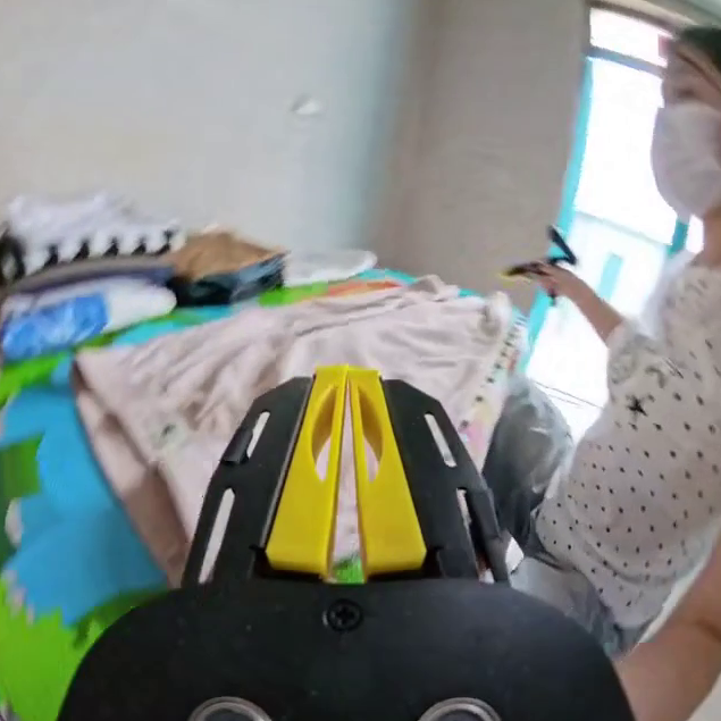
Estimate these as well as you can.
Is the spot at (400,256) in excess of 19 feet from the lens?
no
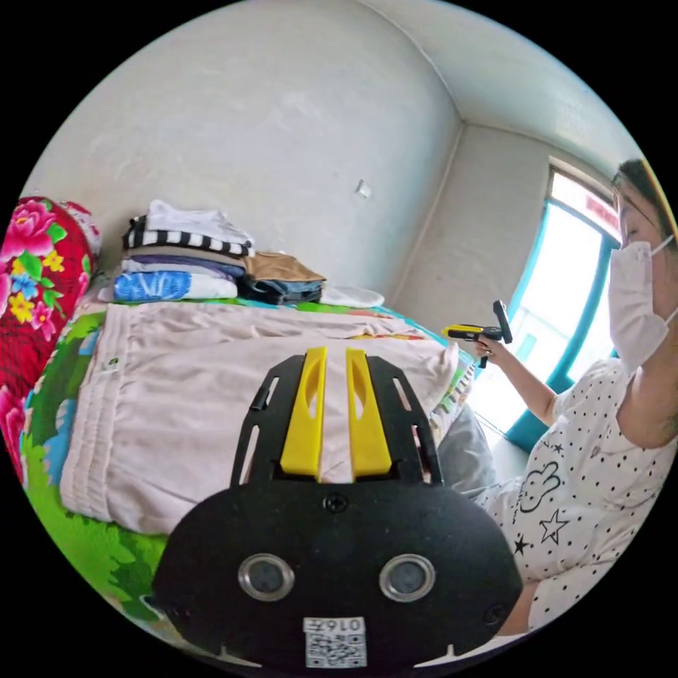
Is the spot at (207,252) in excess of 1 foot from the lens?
yes
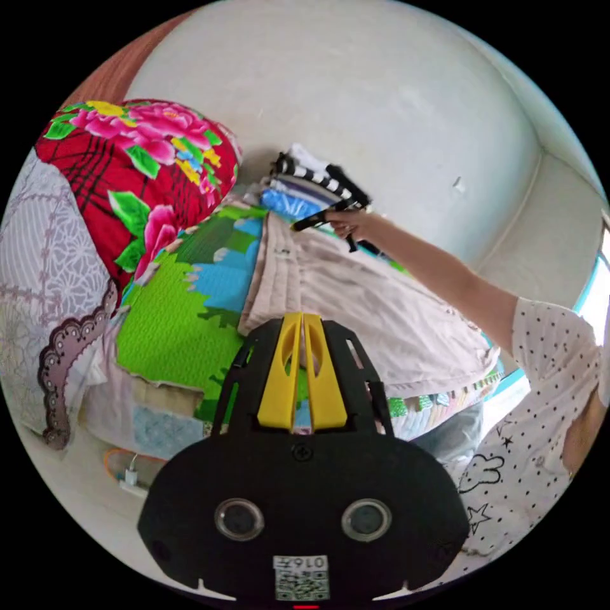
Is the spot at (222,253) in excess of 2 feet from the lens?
no
